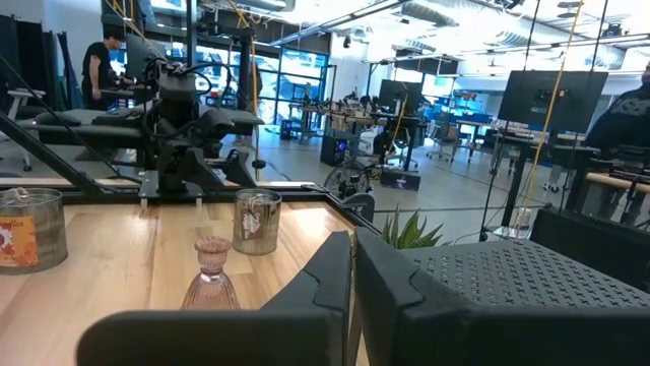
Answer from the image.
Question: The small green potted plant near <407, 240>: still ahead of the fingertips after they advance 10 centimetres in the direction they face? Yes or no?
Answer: yes

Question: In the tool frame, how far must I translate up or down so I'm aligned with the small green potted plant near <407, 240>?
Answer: down: 15.5 centimetres

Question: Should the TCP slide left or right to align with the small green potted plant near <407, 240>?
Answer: right

